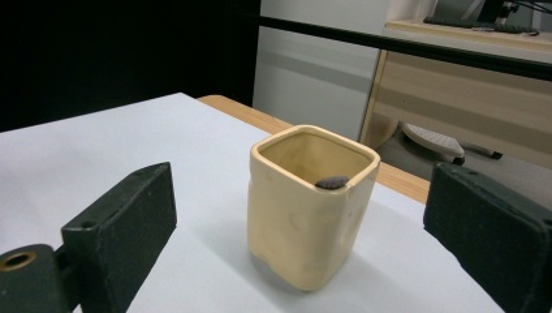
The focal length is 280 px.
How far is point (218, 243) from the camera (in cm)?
27.2
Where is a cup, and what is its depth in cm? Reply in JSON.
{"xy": [310, 210], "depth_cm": 18.3}
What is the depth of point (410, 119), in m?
1.346
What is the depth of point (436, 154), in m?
1.739
